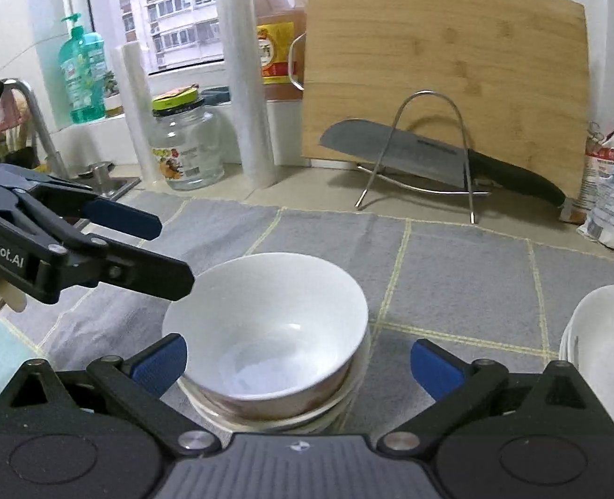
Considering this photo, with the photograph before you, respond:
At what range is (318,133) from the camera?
411 millimetres

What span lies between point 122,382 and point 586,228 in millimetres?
490

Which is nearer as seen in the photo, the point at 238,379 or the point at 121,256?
the point at 121,256

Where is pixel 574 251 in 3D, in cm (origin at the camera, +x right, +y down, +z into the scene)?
(31.5, 0.0, 32.1)

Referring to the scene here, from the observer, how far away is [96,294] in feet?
1.080

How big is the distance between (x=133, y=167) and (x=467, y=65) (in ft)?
2.039

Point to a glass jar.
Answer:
(186, 143)

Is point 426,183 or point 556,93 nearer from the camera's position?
point 556,93

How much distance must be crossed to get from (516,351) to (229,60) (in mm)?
445

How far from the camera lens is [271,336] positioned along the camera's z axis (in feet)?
0.649

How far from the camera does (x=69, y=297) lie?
32.8cm

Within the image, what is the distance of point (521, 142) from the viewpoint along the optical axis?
328mm

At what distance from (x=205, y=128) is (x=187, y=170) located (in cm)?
6.8

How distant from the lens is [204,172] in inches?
19.77

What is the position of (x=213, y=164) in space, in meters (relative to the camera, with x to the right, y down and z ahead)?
(-0.143, -0.131, 0.508)

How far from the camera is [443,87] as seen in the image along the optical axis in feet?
1.124

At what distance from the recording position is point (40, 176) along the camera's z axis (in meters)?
0.182

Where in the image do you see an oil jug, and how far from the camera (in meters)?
(274, 36), 0.434 meters

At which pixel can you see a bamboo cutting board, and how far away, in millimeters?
(448, 64), 332 millimeters

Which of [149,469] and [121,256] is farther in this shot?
[121,256]

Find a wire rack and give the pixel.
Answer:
(423, 157)
